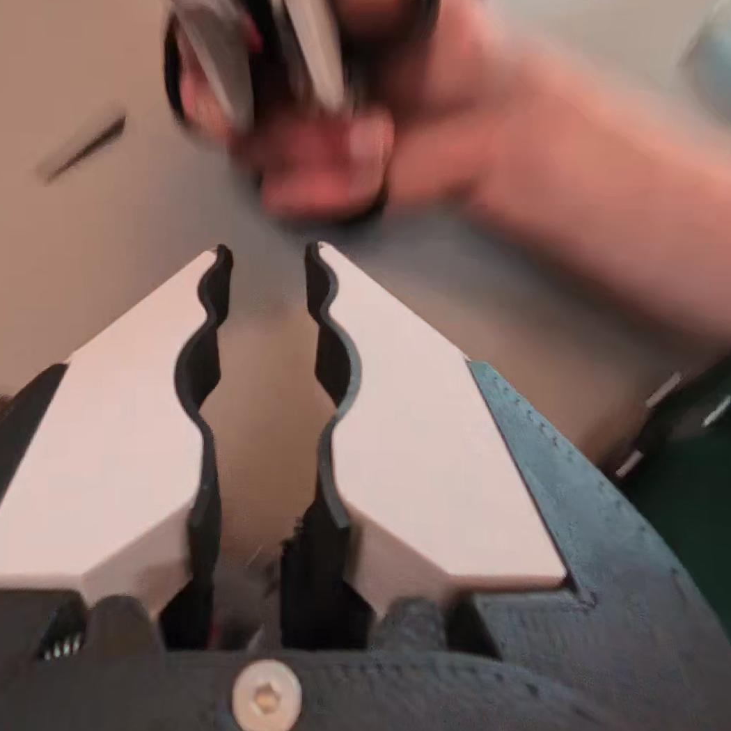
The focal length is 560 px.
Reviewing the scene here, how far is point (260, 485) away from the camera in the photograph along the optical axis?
23.4 cm

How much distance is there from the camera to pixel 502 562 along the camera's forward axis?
70 mm

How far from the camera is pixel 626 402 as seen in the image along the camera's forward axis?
339mm

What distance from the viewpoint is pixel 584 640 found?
6.5 centimetres

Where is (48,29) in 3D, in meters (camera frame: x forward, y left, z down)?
(0.238, 0.155, -0.165)

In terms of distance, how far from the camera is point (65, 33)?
0.242 m

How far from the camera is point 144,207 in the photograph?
0.240 meters

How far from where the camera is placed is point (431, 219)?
321 mm

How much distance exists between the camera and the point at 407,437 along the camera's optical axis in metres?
0.084

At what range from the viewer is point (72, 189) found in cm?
22.6
